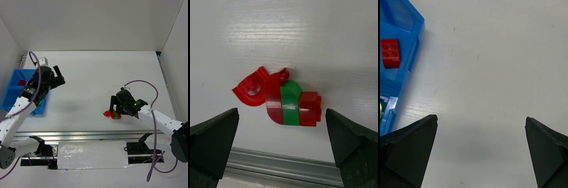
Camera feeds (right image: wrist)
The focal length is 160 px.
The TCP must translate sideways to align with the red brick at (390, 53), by 19 centimeters to the left.
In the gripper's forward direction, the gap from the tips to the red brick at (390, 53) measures 20 centimeters.
